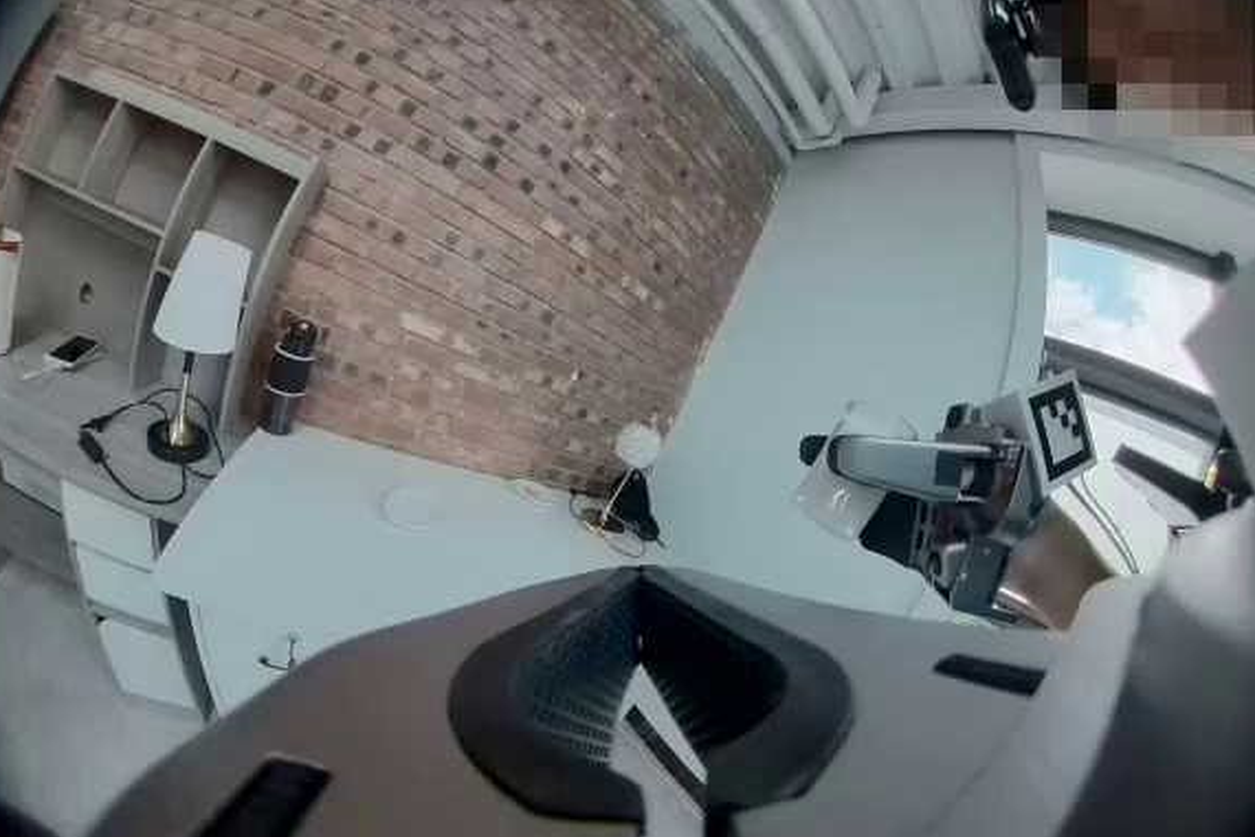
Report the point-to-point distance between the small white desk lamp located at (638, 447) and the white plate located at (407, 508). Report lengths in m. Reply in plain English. I get 0.585 metres.
